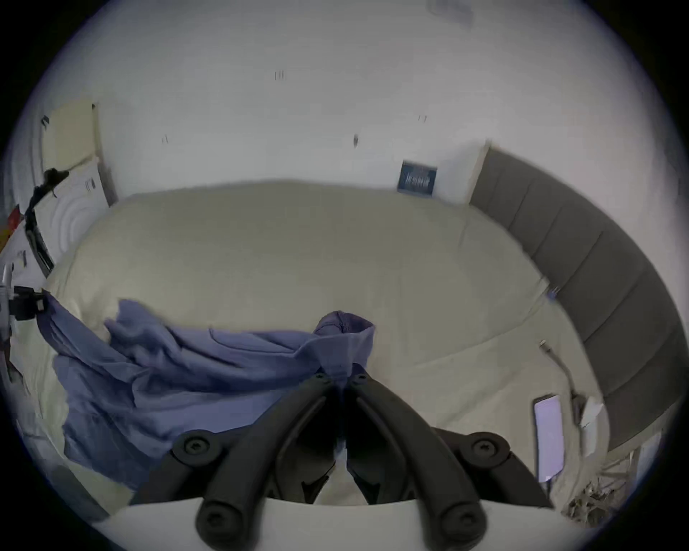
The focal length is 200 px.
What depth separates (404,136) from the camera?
2.362ft

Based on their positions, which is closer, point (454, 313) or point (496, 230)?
point (454, 313)

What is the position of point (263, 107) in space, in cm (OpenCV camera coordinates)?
(-33.8, -69.9, 61.3)

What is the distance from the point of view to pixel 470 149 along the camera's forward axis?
0.72 m

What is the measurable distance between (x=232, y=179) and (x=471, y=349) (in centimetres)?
109.6

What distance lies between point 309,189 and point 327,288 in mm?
518

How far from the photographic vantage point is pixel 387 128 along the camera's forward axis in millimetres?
701

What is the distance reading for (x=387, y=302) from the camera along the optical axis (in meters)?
0.34

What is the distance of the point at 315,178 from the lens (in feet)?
2.78

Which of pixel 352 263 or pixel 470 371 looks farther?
pixel 352 263

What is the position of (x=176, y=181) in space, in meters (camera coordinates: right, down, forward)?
(-0.909, -0.513, 0.779)

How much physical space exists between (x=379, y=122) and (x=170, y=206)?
921mm

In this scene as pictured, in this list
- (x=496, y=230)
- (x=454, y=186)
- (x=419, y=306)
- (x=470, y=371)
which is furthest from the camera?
(x=454, y=186)

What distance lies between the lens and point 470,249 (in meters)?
0.49

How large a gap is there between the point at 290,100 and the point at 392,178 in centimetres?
56.4

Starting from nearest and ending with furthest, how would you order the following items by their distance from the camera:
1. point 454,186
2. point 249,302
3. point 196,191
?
point 249,302
point 196,191
point 454,186

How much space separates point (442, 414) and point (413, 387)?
0.06 m

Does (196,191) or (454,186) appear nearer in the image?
(196,191)

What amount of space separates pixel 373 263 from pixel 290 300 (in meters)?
0.19

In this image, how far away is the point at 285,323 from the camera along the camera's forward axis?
0.979 ft

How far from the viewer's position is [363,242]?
1.549 feet

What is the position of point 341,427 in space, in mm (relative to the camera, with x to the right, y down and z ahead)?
(-2, 77, 85)

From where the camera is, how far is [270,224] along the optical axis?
49.9 cm
